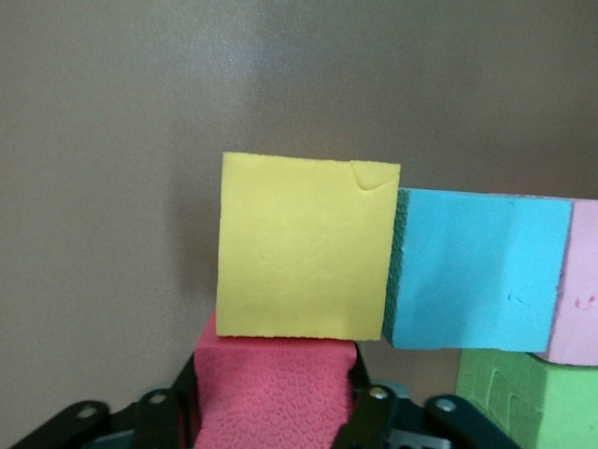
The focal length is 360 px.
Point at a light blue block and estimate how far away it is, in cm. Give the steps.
Location: (476, 271)
Opposite edges: (390, 267), (560, 279)
Apparent size = √((560 - 390)² + (279 - 267)²) = 170 px
True size ≈ 6.2 cm
Depth = focal length × true size / apparent size = 360 × 6.2 / 170 = 13.1 cm
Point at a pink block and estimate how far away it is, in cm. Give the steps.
Location: (581, 281)
Opposite edges: (571, 223), (571, 364)
Apparent size = 364 - 223 = 141 px
True size ≈ 5.4 cm
Depth = focal length × true size / apparent size = 360 × 5.4 / 141 = 13.8 cm
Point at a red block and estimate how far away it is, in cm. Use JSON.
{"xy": [277, 393], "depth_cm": 13.2}
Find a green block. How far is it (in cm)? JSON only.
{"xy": [522, 398], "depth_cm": 14.7}
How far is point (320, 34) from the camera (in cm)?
17.1
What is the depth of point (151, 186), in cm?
17.6
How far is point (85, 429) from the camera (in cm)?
9.7
